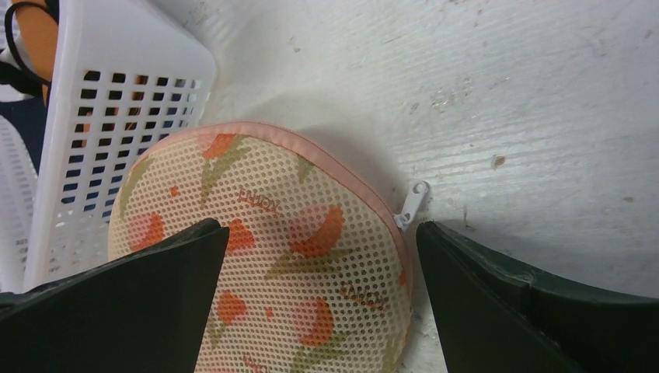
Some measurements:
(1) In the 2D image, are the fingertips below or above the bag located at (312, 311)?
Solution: above
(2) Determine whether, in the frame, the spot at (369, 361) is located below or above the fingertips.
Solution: below
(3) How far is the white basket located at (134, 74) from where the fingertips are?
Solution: 136 millimetres
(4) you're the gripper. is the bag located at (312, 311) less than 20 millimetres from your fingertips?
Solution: nope
